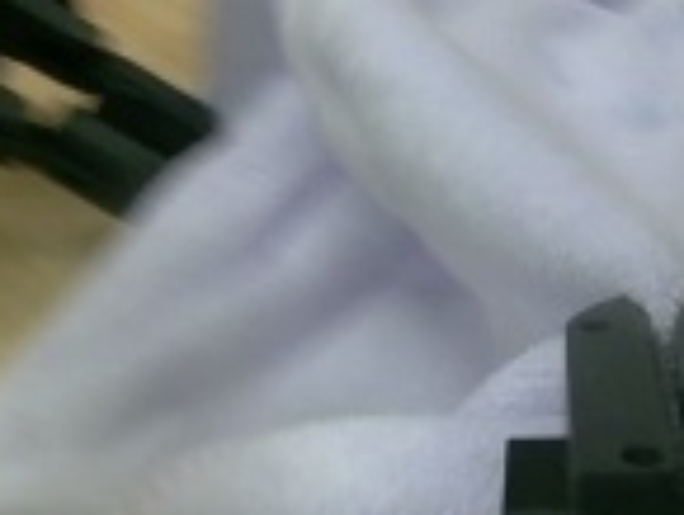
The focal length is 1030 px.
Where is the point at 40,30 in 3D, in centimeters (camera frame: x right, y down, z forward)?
(-8.5, -6.6, 33.0)

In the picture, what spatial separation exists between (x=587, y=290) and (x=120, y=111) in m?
0.23

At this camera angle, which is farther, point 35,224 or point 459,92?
point 35,224

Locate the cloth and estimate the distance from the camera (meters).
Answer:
(516, 229), 0.139 meters

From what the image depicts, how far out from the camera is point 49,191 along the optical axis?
1.175ft

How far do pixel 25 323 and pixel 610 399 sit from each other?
255 millimetres

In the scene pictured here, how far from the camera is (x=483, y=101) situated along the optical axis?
163mm

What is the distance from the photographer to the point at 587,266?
12.6cm

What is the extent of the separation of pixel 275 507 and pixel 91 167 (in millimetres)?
186

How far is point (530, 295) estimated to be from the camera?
138 millimetres

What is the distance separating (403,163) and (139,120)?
180 mm

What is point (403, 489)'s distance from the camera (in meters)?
0.13

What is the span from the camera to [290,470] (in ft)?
0.45

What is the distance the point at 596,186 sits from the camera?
0.14 metres

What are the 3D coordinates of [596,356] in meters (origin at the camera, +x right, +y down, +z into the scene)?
(0.024, 0.009, 0.093)

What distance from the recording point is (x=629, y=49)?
0.19 m
